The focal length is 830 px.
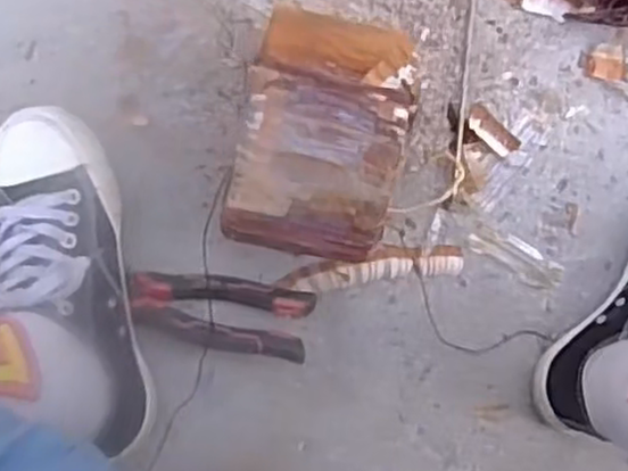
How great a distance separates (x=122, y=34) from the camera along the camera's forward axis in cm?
64.7

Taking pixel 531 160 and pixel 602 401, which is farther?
pixel 531 160

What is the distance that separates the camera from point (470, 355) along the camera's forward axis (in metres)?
0.68

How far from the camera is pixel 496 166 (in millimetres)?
665

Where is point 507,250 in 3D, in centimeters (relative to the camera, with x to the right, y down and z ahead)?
(15.9, 1.2, 66.6)

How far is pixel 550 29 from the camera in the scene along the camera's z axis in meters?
0.66

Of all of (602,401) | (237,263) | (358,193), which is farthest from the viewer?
(237,263)

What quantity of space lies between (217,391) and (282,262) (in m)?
0.11

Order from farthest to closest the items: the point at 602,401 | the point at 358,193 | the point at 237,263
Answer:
the point at 237,263 > the point at 602,401 > the point at 358,193

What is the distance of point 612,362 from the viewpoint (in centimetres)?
60.3

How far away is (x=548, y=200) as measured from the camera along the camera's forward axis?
672 mm

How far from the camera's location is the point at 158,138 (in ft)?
2.13

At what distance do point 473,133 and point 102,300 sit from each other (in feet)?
1.02

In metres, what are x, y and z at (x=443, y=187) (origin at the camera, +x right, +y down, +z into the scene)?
(0.106, -0.040, 0.663)

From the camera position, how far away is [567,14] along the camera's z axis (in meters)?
0.66

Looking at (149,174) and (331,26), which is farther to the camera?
(149,174)

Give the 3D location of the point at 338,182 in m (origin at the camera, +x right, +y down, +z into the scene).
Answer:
(0.016, -0.033, 0.505)

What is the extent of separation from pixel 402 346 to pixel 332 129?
0.24 meters

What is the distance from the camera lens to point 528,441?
0.68 m

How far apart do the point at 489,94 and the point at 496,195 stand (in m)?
0.08

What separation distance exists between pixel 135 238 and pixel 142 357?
0.09 m

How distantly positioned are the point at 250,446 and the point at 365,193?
0.25 metres

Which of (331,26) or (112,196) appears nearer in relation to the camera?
(331,26)
